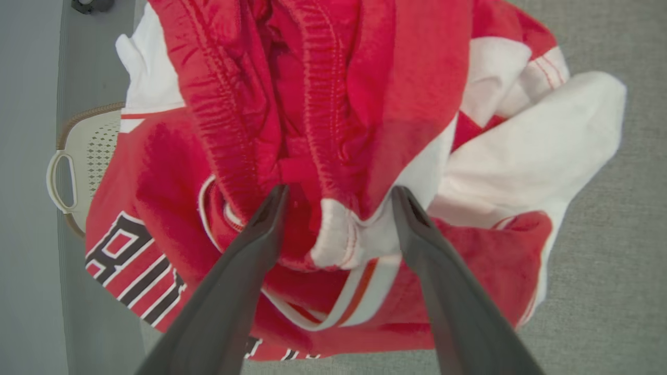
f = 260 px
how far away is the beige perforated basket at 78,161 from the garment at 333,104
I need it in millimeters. I'd say 641mm.
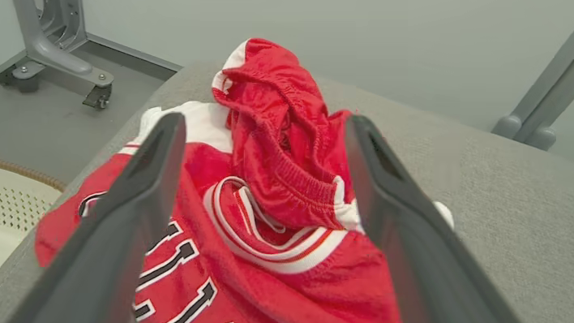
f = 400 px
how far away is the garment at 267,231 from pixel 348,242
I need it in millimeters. I'd say 54mm.
